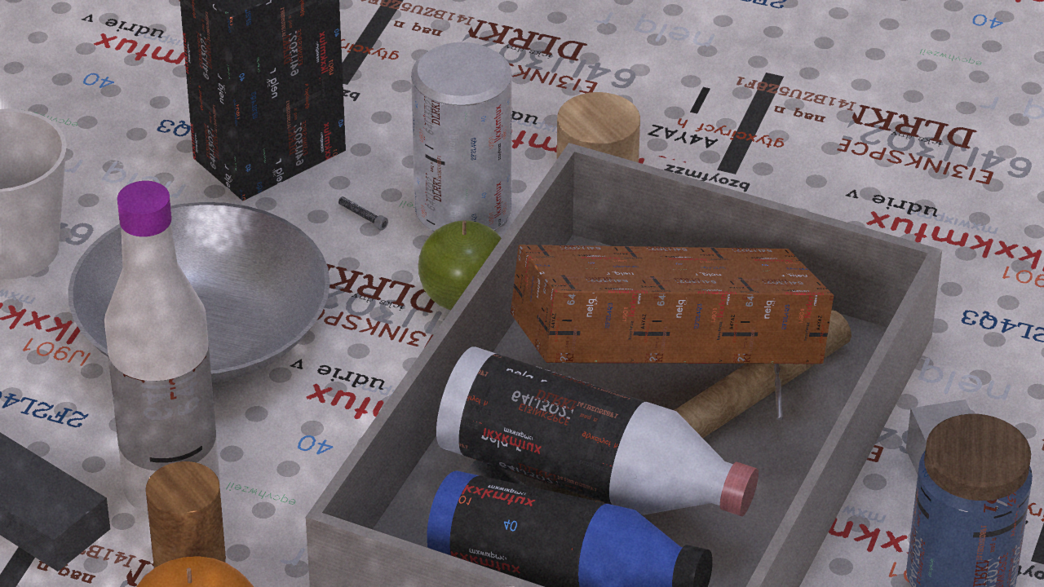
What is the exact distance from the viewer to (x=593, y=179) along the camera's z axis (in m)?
2.106

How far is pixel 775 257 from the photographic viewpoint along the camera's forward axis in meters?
2.023

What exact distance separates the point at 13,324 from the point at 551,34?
47.5 cm

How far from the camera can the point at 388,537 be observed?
183.3 centimetres

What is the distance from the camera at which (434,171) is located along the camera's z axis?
2110mm

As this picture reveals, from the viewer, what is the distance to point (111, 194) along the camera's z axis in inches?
85.82

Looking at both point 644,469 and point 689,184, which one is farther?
point 689,184

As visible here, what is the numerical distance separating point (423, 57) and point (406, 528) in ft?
1.109

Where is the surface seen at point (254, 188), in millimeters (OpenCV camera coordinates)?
(-183, -72, 2175)

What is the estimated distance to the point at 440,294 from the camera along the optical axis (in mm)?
2064

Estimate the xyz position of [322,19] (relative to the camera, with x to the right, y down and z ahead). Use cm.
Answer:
(-13.4, -18.3, 212.9)

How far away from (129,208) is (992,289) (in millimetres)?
615

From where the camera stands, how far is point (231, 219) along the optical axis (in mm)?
2107

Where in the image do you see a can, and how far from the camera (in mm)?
[462, 135], 2082 mm

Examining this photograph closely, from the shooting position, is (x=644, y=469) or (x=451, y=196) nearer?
(x=644, y=469)

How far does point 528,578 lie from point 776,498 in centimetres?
19.1

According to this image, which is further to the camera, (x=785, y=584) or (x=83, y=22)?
(x=83, y=22)

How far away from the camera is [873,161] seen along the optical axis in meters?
2.209
